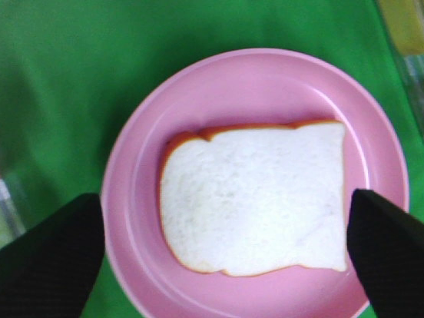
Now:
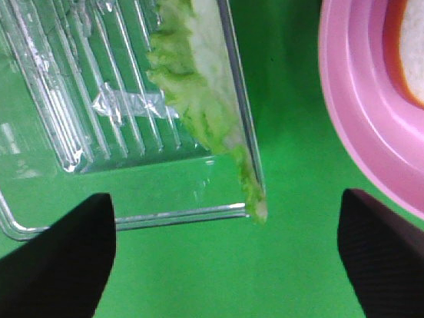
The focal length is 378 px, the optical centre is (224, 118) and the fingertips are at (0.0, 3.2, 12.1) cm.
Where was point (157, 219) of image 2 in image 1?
out of view
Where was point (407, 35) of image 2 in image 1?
[168, 228]
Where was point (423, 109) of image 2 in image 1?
[197, 273]
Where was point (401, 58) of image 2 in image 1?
[169, 244]
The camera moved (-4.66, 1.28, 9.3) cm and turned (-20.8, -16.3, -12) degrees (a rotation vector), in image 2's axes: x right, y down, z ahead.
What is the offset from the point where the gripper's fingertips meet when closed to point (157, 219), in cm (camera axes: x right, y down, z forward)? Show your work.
Same point in image 1: out of view, so can't triangulate
Depth ≈ 18.4 cm
Right of the camera = (x − centre x) × depth / focal length = (157 − 224) × 18.4 / 378 = -3.3 cm
Down from the camera = (y − centre y) × depth / focal length = (219 − 118) × 18.4 / 378 = 4.9 cm
Offset = (right, down, depth) − fingertips = (-3.3, 4.9, 18.4) − (0.0, 3.2, 12.1) = (-3.3, 1.7, 6.3) cm
Between the fingers? no
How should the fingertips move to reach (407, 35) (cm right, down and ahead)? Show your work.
Same point in image 1: (168, 228)
Lens distortion: small
With the camera's turn undone = (168, 228) rotated by (20.8, 16.3, 12) degrees = (270, 85)
Disparity in x = 270 − 407 = -137 px
Pixels from centre = 270 − 224 = 46 px
Depth = (focal length × move right − pixels from centre × move ahead) / disparity = (378 × (-4.66) − 46 × 9.3) / (-137) = (-1761.48 − 427.8) / (-137) = -2189.28 / (-137) = 16.0 cm
Right of the camera = (x − centre x) × depth / focal length = (407 − 224) × 16.0 / 378 = 7.7 cm
Down from the camera = (y − centre y) × depth / focal length = (35 − 118) × 16.0 / 378 = -3.5 cm
Offset = (right, down, depth) − fingertips = (7.7, -3.5, 16.0) − (0.0, 3.2, 12.1) = (7.7, -6.7, 3.9) cm
Between the fingers? no
